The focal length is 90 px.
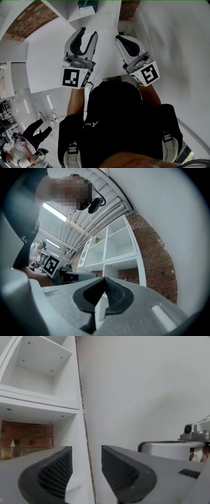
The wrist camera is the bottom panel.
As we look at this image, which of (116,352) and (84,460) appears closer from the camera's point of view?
(84,460)

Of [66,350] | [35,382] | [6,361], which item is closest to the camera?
[6,361]

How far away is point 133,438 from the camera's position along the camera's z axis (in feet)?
1.906

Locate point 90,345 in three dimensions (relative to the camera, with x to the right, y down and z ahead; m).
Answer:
(-0.140, -0.854, 0.819)

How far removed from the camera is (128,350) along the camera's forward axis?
58.5cm

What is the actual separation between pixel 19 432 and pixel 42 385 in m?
0.315

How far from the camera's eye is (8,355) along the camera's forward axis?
132mm

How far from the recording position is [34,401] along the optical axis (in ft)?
0.661

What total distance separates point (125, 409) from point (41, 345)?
62.1 cm

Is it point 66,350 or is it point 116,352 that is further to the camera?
point 116,352

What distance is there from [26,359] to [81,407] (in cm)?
42.2

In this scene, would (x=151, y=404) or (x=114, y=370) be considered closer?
(x=151, y=404)

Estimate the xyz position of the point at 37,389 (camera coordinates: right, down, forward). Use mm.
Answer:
(-392, -166, 420)

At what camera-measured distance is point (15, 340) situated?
0.141 m

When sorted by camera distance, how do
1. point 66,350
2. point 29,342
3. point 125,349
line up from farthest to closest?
1. point 125,349
2. point 66,350
3. point 29,342

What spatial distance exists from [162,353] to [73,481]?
32.86 inches

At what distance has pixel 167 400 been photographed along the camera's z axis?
0.477 metres

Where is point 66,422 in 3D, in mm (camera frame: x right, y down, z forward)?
(-164, 16, 369)

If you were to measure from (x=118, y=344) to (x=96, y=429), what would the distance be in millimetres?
756

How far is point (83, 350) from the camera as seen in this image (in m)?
0.880

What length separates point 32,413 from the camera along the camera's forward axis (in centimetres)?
23.8

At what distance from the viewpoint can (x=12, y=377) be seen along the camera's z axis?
0.965ft

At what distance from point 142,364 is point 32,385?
725 mm
